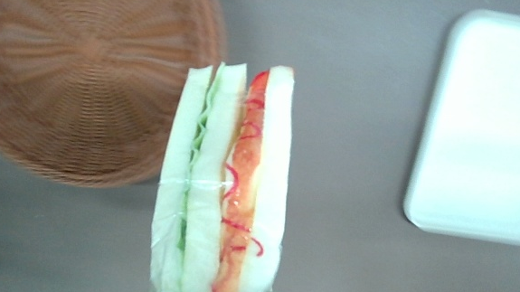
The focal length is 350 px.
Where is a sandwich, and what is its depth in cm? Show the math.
Location: (220, 209)
Edge pixels: (155, 211), (284, 221)
Size in the image = sqrt((284 - 155)**2 + (221 - 211)**2) = 129 px
True size ~ 4.6 cm
Depth = focal length * true size / size in the image = 350 * 4.6 / 129 = 12.5 cm
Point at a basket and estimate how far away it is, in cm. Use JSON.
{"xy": [93, 24], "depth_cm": 38.5}
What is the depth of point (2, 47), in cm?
38.0
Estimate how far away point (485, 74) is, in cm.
40.7
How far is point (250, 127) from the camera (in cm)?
14.3
